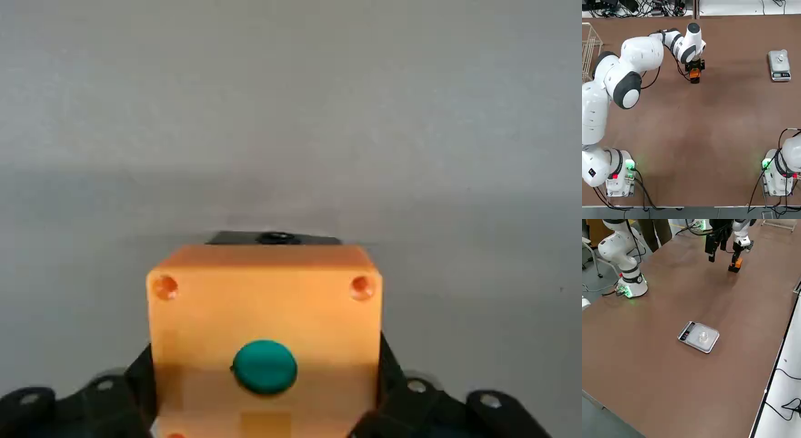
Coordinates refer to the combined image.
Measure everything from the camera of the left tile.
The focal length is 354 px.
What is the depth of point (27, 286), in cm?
19.6
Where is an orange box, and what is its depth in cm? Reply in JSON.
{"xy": [263, 328], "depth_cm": 11.6}
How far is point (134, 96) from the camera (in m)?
0.18
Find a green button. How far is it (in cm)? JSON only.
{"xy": [265, 367], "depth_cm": 11.8}
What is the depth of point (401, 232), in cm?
19.2
